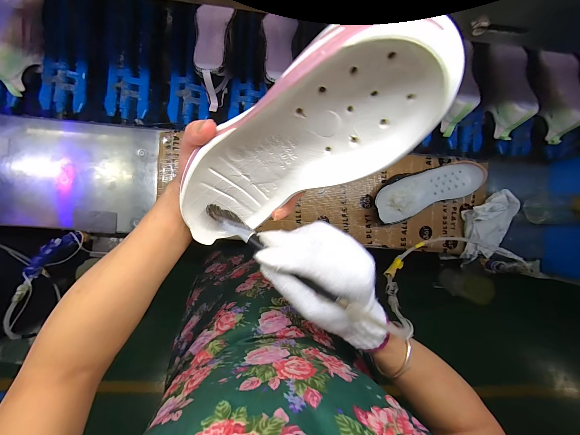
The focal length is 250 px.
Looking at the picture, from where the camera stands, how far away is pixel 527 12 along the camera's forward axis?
50.1 centimetres

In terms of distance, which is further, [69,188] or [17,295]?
[69,188]

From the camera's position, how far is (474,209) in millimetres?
564

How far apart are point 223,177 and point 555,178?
755mm

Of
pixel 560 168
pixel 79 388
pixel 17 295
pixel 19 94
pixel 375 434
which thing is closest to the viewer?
pixel 375 434

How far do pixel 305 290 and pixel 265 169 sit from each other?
115mm

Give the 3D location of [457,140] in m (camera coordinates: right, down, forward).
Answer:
(0.417, -0.192, 0.619)

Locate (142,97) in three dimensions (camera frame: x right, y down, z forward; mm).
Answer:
(-336, -273, 565)

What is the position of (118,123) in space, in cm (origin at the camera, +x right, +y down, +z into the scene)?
(-38.5, -21.2, 55.8)

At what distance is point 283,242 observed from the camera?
231mm

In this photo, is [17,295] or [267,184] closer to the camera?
[267,184]

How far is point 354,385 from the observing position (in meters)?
0.216

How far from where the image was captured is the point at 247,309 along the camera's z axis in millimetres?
357

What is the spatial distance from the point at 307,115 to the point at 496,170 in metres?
0.704

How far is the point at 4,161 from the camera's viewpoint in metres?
0.518

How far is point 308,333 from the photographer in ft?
1.090

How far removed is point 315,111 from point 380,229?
1.564 ft

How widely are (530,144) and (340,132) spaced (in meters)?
0.729

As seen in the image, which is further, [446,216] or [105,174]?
[446,216]

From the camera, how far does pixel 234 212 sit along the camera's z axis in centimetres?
27.0

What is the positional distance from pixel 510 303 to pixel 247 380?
34.13 inches

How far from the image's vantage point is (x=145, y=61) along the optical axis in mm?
563

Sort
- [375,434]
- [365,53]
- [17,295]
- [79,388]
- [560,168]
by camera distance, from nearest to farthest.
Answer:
[365,53]
[375,434]
[79,388]
[17,295]
[560,168]
